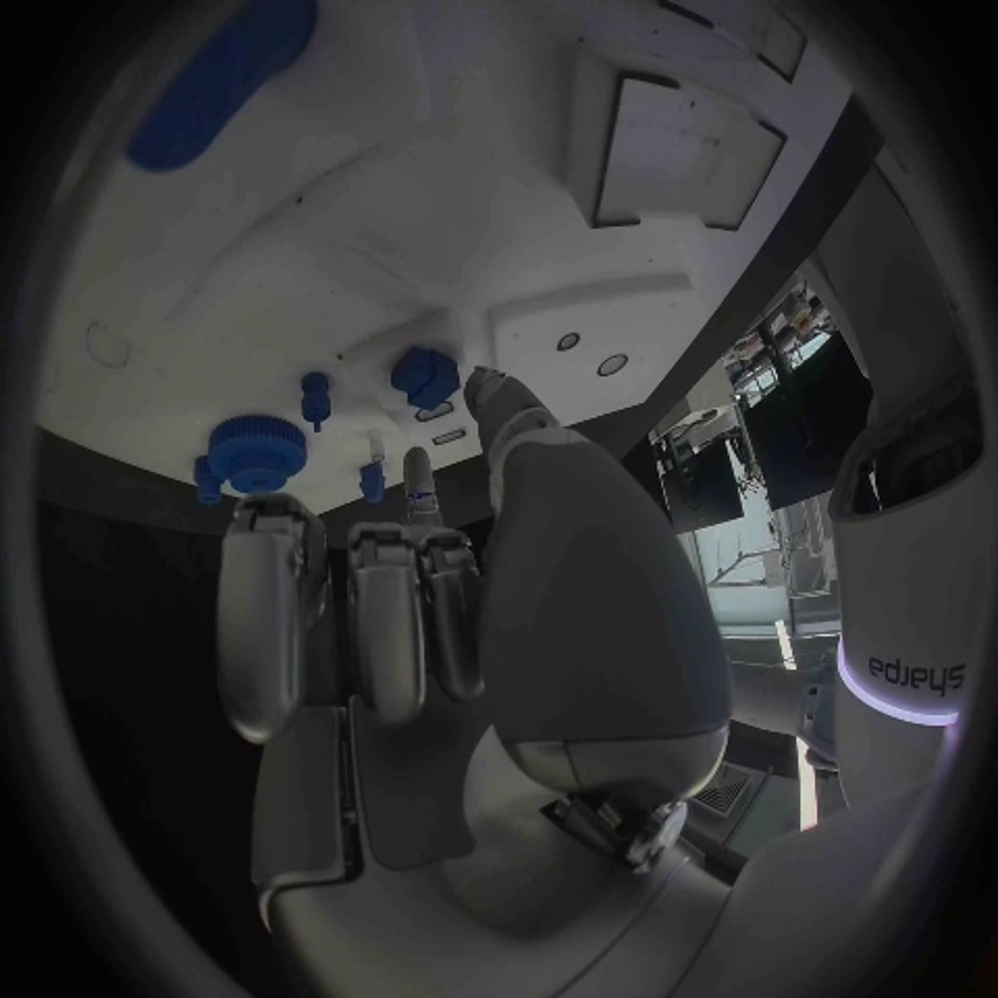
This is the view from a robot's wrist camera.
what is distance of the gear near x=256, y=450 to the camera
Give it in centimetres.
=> Approximately 12 centimetres.
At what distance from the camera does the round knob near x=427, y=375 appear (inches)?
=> Approximately 5 inches.
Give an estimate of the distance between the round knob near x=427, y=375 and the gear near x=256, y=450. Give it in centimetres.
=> Approximately 10 centimetres.
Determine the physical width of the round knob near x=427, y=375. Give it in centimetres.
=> Approximately 3 centimetres.
